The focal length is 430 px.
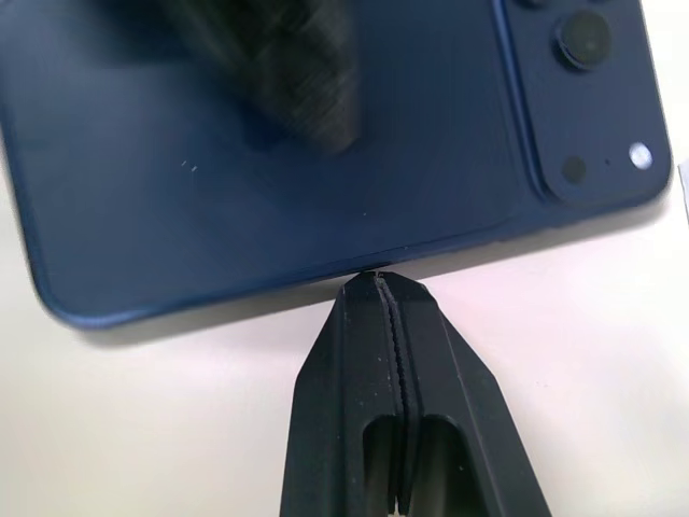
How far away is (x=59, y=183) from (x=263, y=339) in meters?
0.054

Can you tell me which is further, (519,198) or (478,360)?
(519,198)

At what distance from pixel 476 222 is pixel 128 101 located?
0.079 m

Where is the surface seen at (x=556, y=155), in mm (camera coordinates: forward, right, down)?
(98, 51, -24)

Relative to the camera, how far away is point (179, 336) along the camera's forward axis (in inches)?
3.82

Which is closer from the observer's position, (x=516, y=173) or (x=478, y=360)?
(x=478, y=360)

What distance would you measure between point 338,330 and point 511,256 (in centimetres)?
6.0

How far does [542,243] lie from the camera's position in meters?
0.110

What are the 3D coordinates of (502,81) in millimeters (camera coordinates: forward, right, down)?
(99, 38, -42)

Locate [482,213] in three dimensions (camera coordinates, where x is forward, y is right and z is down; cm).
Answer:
(9.6, 3.3, -1.0)

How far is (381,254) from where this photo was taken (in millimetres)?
92

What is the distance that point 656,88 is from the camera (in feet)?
0.339

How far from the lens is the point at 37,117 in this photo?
0.088 meters

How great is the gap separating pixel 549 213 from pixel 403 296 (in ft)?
0.149

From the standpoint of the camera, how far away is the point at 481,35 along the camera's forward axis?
0.101m

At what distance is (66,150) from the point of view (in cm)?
8.6

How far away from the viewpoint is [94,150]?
0.086 m

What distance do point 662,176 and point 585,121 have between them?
25mm

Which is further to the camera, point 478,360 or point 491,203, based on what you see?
point 491,203

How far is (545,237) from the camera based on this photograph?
11.1 centimetres

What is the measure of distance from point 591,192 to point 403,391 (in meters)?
0.071
